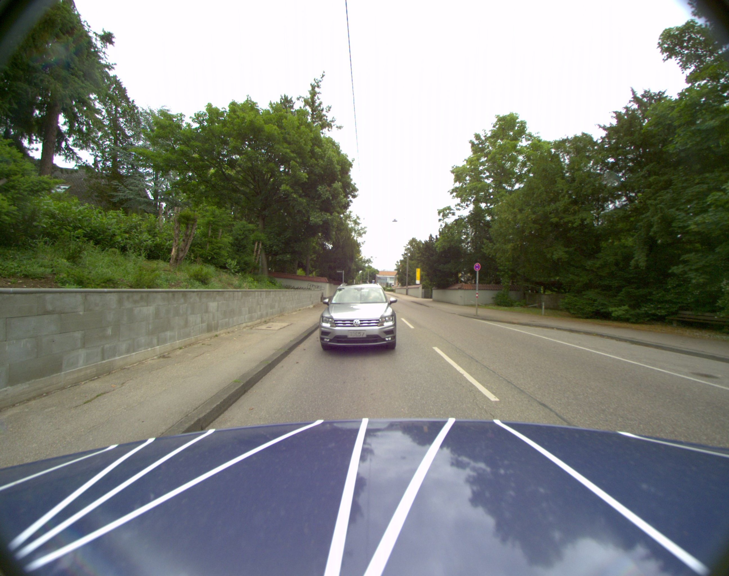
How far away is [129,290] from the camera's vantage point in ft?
19.0

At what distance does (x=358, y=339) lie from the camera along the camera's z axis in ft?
17.8

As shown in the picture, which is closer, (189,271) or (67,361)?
(67,361)

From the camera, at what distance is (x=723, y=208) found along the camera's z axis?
6364 mm

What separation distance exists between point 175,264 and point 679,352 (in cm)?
1545

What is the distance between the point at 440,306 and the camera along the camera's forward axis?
22743 millimetres

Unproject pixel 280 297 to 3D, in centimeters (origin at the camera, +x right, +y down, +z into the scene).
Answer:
(-388, 31, 1167)

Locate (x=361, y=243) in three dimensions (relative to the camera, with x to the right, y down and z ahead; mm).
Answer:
(-613, -7139, 38695)

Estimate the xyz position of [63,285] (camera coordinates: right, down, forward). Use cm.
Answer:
(-570, -10, 482)

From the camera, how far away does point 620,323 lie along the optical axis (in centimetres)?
1216

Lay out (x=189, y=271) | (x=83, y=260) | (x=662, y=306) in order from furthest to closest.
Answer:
(x=662, y=306), (x=189, y=271), (x=83, y=260)

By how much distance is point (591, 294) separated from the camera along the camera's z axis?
43.1 feet

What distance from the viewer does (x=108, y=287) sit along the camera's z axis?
16.0 feet

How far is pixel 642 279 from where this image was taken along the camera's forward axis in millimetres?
11567

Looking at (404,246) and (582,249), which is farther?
(404,246)

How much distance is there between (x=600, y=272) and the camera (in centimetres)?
1260

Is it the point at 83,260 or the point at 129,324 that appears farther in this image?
the point at 83,260

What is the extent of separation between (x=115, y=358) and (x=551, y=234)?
66.0ft

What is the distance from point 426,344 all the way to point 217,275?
29.6ft

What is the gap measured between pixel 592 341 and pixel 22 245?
15.5 m

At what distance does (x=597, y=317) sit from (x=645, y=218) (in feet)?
19.3

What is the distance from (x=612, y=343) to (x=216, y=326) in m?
12.2

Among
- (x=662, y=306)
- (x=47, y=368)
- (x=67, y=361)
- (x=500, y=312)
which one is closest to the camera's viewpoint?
(x=47, y=368)
